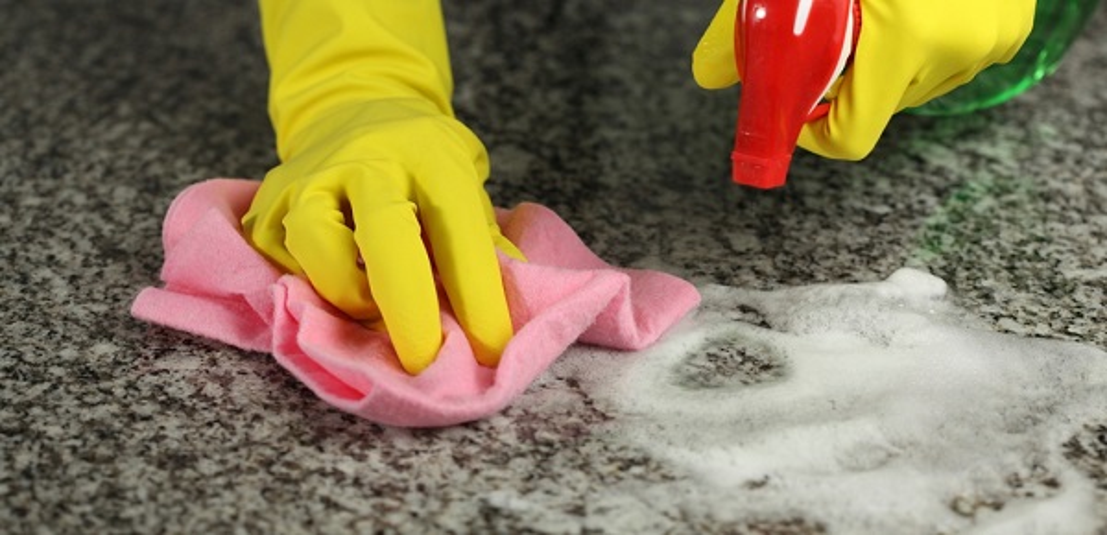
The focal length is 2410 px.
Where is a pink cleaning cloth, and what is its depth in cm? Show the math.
Position in the image: (369, 356)
Edges: (142, 296), (679, 318)
Size in pixels = √((679 − 142)² + (318 − 296)²) = 537 px
Actual size ≈ 25.0 cm
Distance from the camera = focal length × actual size ÷ size in pixels = 2410 × 25.0 ÷ 537 = 112.2 cm
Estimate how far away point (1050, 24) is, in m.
1.31
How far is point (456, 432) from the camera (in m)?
1.09
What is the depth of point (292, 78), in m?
1.25
